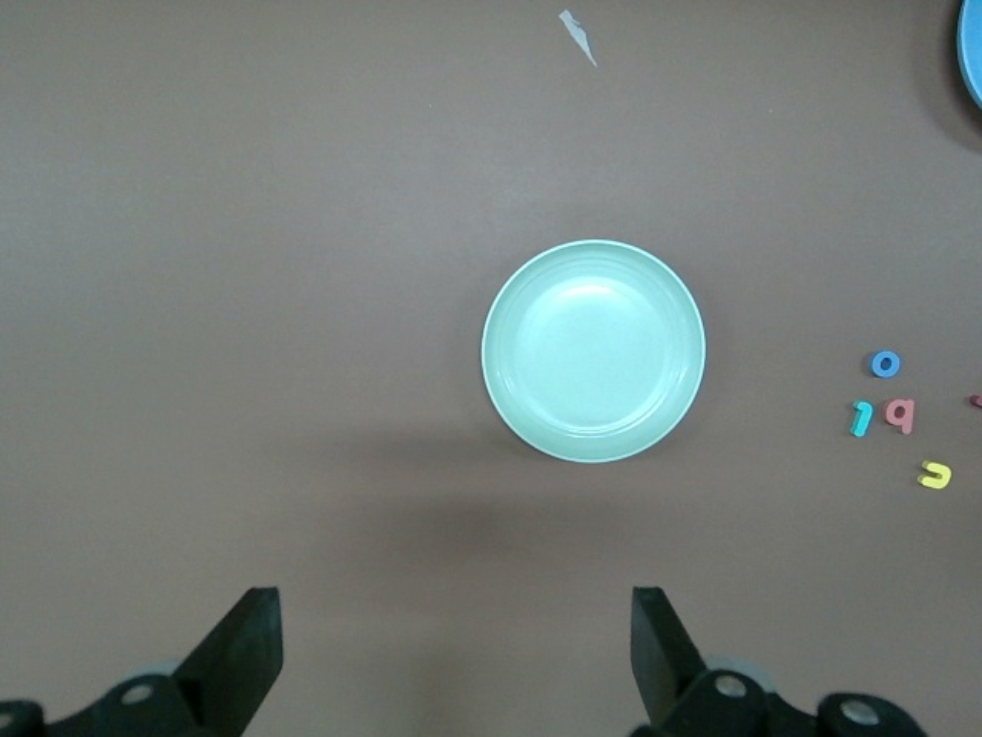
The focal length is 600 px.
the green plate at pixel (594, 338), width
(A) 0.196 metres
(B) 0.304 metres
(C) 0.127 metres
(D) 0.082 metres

A

